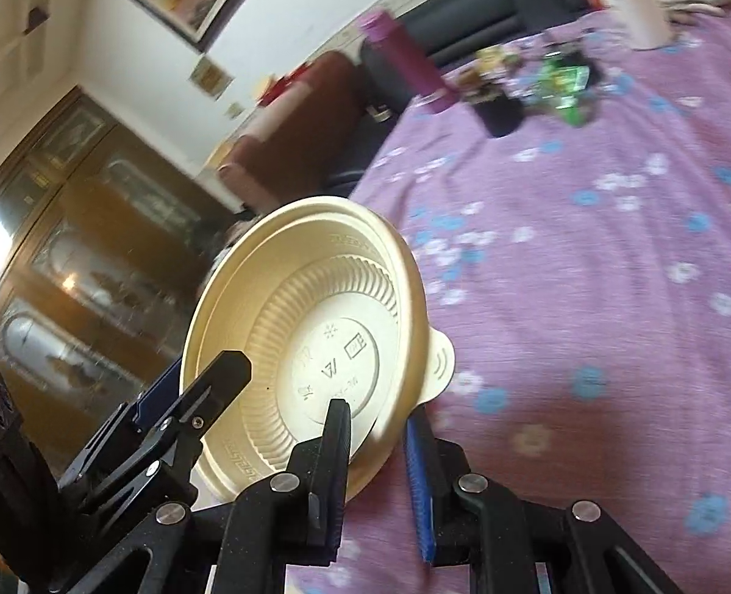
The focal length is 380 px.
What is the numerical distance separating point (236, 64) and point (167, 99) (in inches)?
34.36

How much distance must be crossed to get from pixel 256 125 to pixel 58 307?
229.5cm

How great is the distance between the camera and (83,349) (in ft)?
7.795

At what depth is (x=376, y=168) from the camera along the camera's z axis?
0.608 metres

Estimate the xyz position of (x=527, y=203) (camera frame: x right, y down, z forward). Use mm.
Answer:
(156, -92, 331)

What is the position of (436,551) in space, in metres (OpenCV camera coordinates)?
(0.014, 0.051, 0.062)

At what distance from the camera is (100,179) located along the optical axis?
2535mm

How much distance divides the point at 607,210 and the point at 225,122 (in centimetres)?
290.1

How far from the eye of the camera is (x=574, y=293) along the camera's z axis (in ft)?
0.805

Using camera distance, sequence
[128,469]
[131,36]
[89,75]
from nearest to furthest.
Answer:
[128,469], [131,36], [89,75]

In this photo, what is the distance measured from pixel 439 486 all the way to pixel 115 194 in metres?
3.499

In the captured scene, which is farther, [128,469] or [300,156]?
[300,156]

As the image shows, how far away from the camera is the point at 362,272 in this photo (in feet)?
0.597

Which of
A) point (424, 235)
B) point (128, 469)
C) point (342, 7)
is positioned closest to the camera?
point (128, 469)

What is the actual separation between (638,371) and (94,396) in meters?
3.333

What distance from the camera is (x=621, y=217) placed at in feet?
0.805

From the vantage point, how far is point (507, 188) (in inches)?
14.25

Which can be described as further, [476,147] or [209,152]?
[209,152]

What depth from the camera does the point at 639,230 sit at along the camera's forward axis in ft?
0.745

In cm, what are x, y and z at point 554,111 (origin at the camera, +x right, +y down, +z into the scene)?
(22.2, -22.2, 36.3)

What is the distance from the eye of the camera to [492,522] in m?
0.061

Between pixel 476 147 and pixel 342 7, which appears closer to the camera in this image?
pixel 476 147

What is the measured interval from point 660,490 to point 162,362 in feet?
11.024
